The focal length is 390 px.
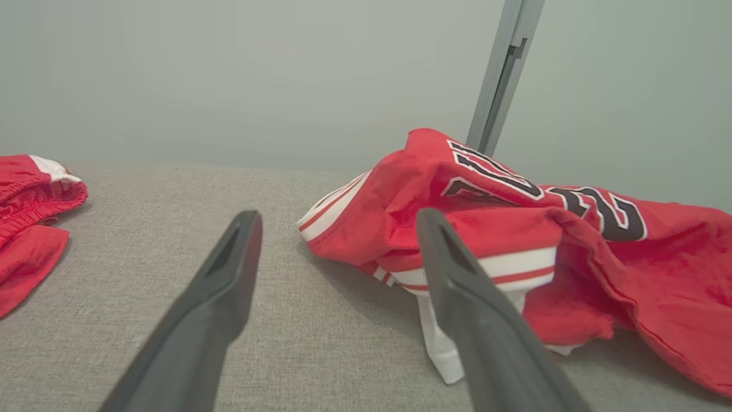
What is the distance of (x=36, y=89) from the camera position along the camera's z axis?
585 mm

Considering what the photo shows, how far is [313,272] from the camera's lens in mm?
273

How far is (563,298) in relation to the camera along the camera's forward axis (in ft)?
0.736

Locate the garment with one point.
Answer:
(634,273)

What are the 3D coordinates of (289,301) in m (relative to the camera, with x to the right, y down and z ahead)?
(-0.048, 0.060, 0.247)

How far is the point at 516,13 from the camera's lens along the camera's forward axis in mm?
630

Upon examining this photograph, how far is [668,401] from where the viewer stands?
0.222 m

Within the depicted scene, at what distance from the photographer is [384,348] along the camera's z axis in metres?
0.227

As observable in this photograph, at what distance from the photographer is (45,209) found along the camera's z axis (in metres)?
0.280

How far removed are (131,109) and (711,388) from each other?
75.4 centimetres

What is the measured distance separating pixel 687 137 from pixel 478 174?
811 millimetres

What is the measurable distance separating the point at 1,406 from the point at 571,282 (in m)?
0.295

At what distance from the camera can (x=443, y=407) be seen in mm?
202

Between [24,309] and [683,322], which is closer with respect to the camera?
[24,309]

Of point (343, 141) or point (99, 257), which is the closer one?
point (99, 257)

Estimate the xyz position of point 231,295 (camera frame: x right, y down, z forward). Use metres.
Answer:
(-0.027, 0.018, 0.078)

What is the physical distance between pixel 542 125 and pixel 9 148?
3.132ft

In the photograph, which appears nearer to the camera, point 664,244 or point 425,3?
point 664,244
